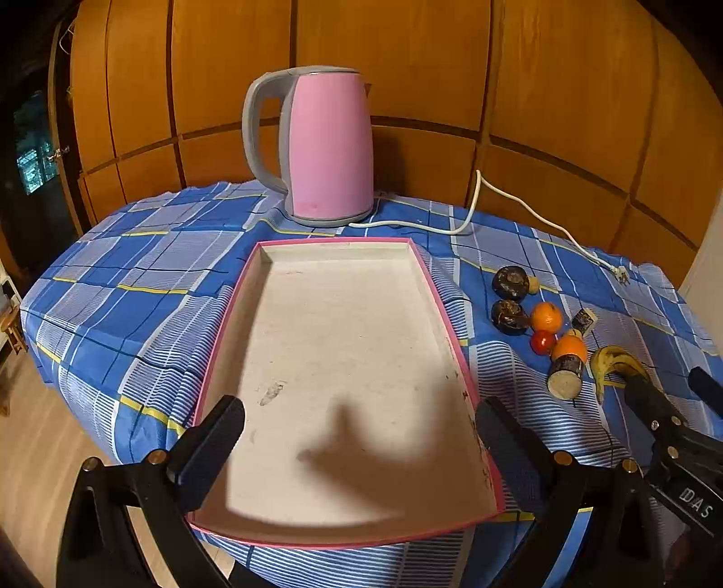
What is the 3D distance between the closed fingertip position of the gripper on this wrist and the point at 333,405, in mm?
73

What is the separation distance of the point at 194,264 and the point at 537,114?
2.071 ft

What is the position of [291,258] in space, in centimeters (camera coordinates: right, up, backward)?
(-8.1, 6.7, -32.2)

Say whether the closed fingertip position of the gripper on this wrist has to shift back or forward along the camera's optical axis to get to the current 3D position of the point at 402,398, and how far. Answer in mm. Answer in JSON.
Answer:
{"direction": "forward", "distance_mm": 69}

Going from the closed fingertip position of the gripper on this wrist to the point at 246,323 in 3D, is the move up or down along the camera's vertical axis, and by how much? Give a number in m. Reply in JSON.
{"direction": "up", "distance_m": 0.027}

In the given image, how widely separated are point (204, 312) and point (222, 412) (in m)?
0.213

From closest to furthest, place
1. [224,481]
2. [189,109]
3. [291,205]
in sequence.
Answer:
[224,481] → [291,205] → [189,109]

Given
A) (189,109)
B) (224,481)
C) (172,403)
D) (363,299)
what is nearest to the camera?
(224,481)

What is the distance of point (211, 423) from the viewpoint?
0.262 ft

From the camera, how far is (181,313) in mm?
261

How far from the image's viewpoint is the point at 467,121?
0.388 m

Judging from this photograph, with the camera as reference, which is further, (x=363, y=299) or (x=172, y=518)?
(x=363, y=299)

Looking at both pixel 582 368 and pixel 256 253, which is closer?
pixel 582 368

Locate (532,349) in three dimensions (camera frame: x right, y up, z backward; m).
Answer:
(0.177, -0.035, -0.242)

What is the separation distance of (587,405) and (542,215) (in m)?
0.429

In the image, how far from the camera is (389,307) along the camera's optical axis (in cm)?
27.1

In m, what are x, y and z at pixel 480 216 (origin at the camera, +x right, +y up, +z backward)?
(0.227, 0.185, -0.463)

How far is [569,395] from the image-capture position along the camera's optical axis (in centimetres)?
19.0

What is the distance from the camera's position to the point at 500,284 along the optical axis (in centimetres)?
29.3

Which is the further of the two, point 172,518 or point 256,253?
point 256,253

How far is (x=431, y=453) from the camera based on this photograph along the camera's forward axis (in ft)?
0.548

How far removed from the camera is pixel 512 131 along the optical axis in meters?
0.373

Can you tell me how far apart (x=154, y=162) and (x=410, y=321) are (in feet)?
2.843

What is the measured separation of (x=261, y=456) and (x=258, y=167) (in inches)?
13.67

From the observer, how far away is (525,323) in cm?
24.6

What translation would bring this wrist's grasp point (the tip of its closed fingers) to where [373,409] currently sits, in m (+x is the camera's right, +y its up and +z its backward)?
(0.010, -0.033, -0.062)

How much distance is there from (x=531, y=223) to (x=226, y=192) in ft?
2.197
